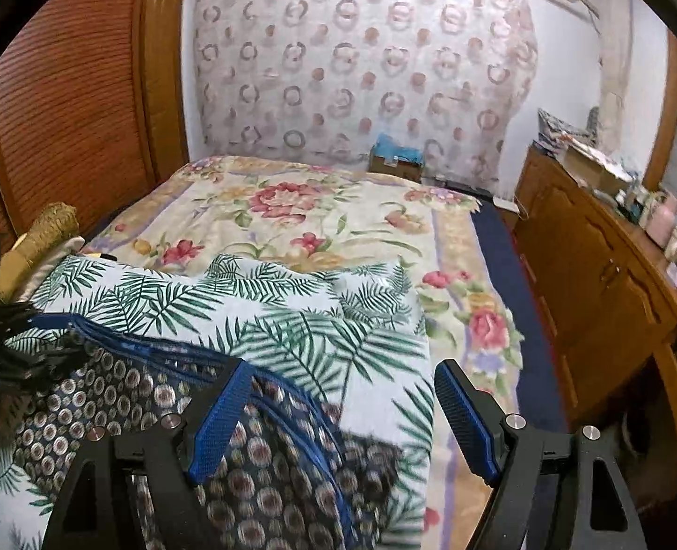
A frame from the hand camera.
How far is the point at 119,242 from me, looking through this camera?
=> It's 79 cm away.
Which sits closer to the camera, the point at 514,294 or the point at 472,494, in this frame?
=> The point at 472,494 is nearer the lens.
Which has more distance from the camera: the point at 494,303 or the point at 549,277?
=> The point at 549,277 is the farther one.
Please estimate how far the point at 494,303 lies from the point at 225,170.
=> Around 125 cm.
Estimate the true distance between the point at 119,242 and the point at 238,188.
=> approx 54 cm
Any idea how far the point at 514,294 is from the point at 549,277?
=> roughly 74 cm
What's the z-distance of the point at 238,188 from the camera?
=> Roughly 113 cm from the viewpoint.
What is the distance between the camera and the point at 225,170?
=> Somewhere near 125 cm.
